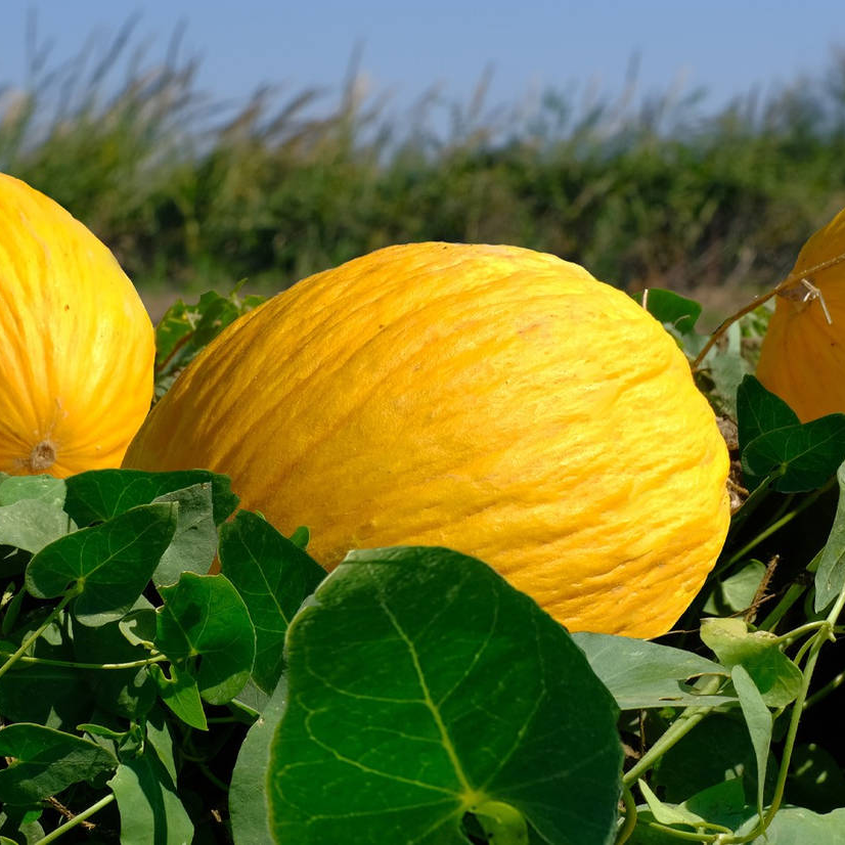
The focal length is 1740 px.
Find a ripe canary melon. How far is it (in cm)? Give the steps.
Pixel: (467, 427)
Endpoints: (195, 362), (726, 497)
Span in the image = √((726 - 195)² + (497 - 362)²) = 548 px
Real span ≈ 21.6 cm
Distance from the camera = focal length × real span / span in the image = 1740 × 21.6 / 548 = 68.6 cm
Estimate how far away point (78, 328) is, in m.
0.851
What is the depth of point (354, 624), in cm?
44.8
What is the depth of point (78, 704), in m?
0.578
